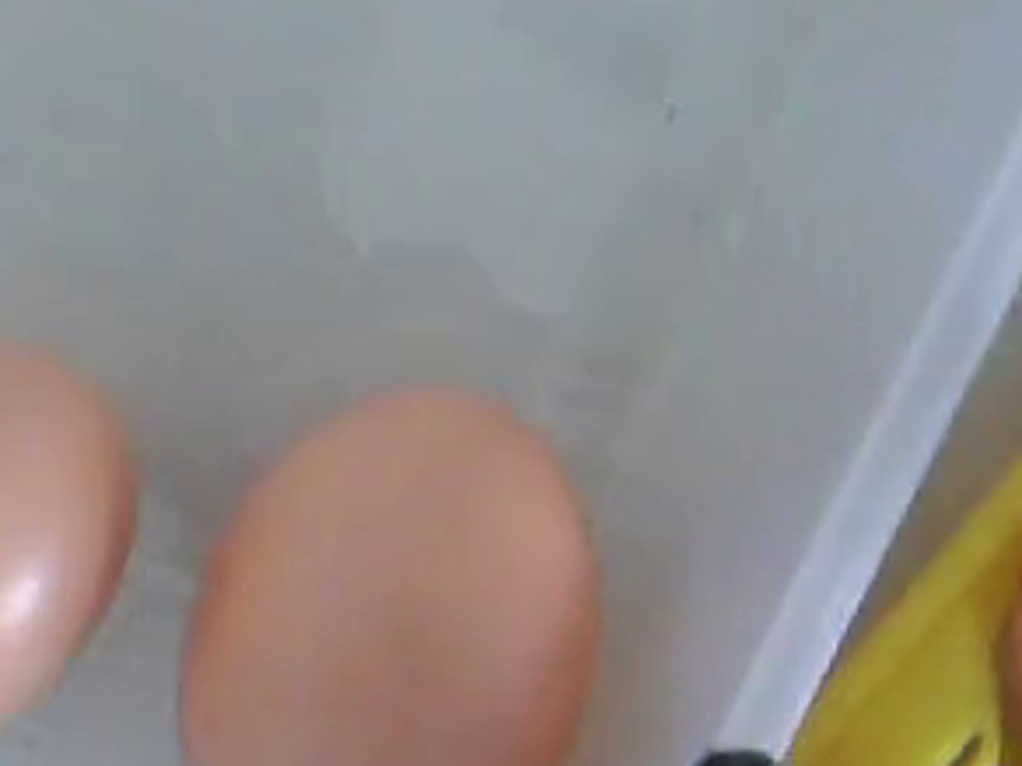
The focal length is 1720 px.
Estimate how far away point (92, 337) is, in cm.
19.2
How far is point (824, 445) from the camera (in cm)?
19.4
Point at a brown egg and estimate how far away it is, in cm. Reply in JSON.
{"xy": [390, 662], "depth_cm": 16.3}
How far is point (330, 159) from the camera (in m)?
0.19
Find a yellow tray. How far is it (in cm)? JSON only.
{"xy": [901, 743], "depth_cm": 17.0}
